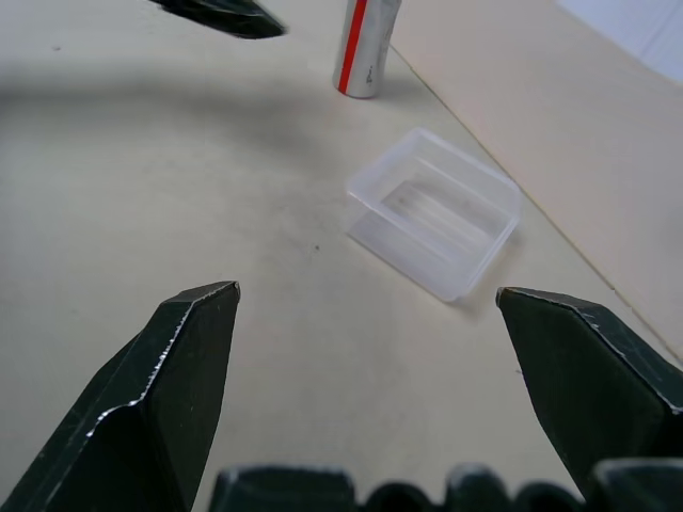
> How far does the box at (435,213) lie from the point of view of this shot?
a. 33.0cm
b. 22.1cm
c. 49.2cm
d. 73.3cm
a
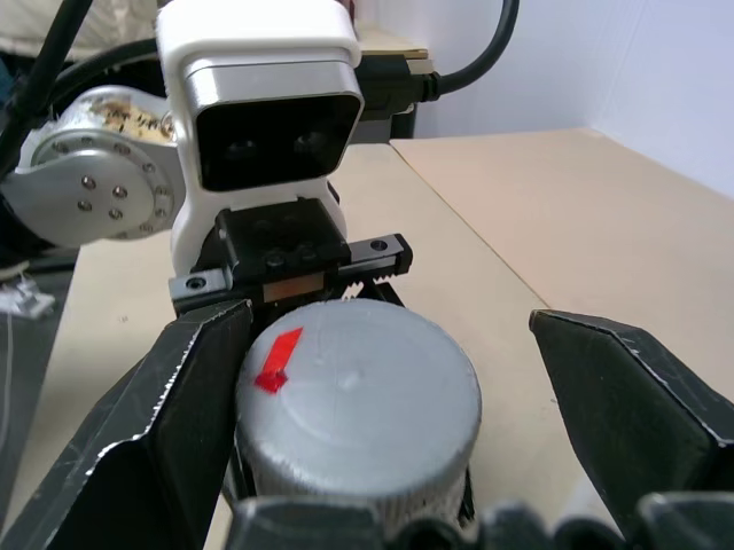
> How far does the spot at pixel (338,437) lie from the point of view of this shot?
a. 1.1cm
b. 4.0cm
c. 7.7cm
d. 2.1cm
c
